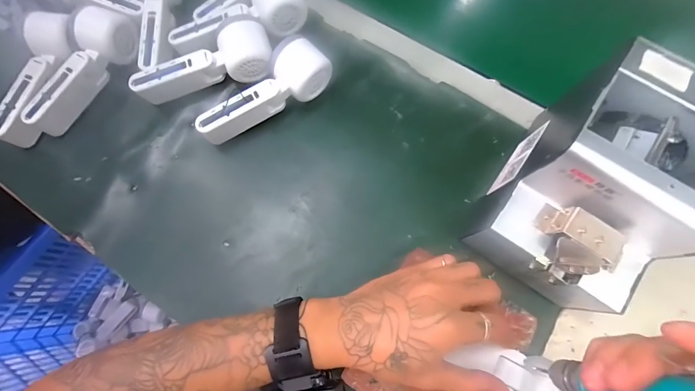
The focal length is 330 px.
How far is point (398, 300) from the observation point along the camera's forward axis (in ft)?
0.842

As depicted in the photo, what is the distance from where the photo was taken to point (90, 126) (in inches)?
15.22

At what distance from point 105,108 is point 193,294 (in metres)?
0.256

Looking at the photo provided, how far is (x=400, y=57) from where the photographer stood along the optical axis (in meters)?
0.427

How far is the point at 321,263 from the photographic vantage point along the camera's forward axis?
359 millimetres

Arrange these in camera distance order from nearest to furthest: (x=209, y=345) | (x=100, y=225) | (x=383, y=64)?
(x=209, y=345) < (x=100, y=225) < (x=383, y=64)

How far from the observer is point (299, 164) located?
39.2 cm

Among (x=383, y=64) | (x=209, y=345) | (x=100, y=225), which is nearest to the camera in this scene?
(x=209, y=345)

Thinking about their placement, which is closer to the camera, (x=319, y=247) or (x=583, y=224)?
(x=583, y=224)

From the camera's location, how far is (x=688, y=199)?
23.3cm

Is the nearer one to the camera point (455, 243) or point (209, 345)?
point (209, 345)

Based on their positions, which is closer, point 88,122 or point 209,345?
point 209,345

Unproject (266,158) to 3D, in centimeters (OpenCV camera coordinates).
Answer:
(-9.8, -4.5, 39.0)

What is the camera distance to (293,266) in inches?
14.00

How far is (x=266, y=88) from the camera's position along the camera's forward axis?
0.368 metres

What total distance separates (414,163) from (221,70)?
255 millimetres

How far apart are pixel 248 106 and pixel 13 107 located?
0.252m

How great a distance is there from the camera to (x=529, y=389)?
0.893 feet

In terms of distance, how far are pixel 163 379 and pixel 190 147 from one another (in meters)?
0.246

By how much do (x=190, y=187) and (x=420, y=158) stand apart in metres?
0.270

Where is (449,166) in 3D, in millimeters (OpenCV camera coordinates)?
(121, -35, 395)

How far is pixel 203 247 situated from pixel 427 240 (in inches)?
9.67

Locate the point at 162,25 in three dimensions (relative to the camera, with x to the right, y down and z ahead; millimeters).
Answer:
(-224, -205, 392)
